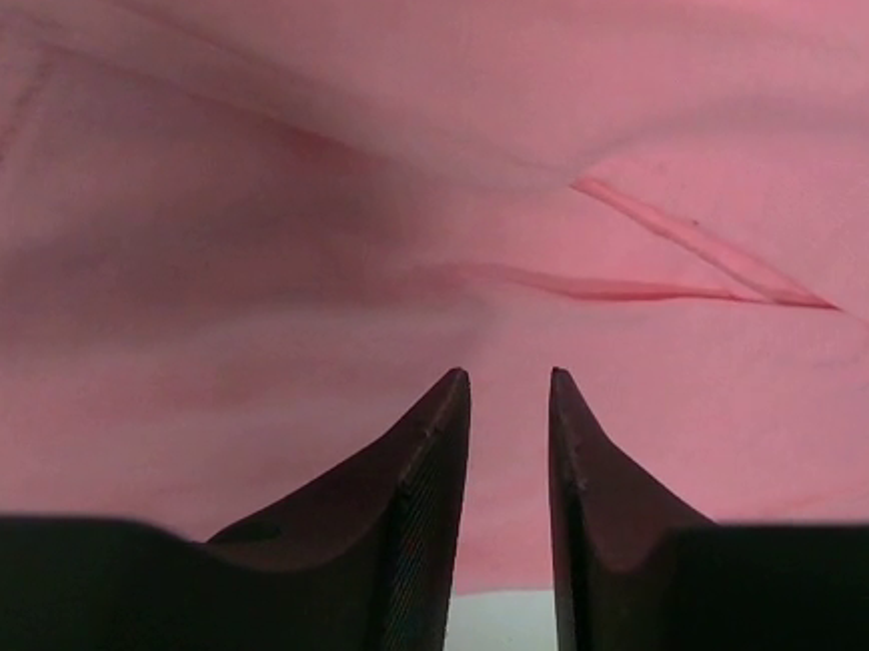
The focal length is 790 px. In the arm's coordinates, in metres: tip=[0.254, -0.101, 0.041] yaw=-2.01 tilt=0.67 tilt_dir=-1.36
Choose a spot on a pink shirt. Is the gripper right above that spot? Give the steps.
Pink shirt: at (499, 107)
Going straight down, the gripper lands at: (433, 311)
Error right in the picture ≈ 0.012 m
Error up in the picture ≈ 0.045 m
Picture right, in the arm's axes = (cos(yaw), sin(yaw)) = (cos(-2.01), sin(-2.01)) = (-0.425, -0.905)
Picture up, in the arm's axes = (-sin(yaw), cos(yaw)) = (0.905, -0.425)
Move = error right × picture right + error up × picture up = 0.012 × (-0.425, -0.905) + 0.045 × (0.905, -0.425) = (0.036, -0.030) m
New position = tip + move = (0.254, -0.101) + (0.036, -0.030) = (0.290, -0.131) m
Distance to move = √(0.036² + (-0.030)²) = 0.047 m
Lined up (within 0.02 m)? 0.047 ≥ 0.02, so no
